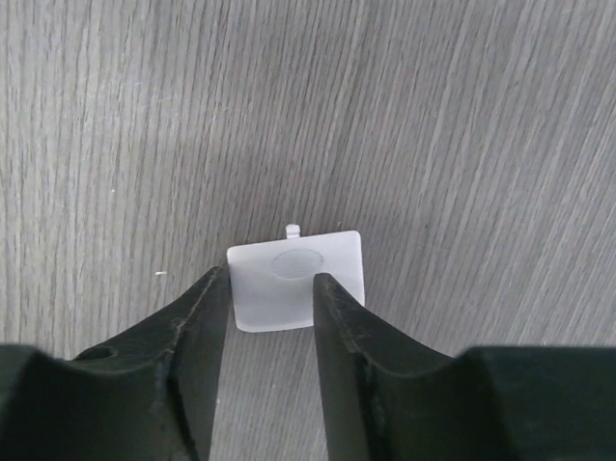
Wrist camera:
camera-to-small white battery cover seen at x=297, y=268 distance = 0.148 metres
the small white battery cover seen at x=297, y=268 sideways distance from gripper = 0.010 metres to the right
